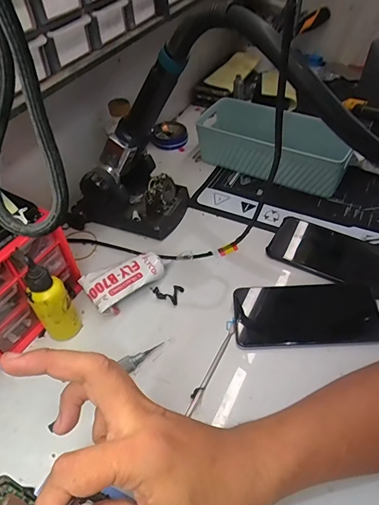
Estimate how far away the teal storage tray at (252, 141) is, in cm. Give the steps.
Endpoints: (197, 121), (348, 166)
True size ≈ 25.5 cm
Size in the image = √((348 − 197)² + (166 − 121)²) = 158 px
Focal length ≈ 390 px
Distance from the camera = focal length × true size / size in the image = 390 × 25.5 / 158 = 62.9 cm
